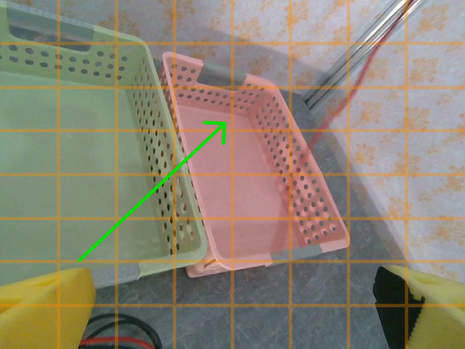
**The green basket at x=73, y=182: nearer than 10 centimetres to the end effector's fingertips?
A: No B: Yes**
A: No

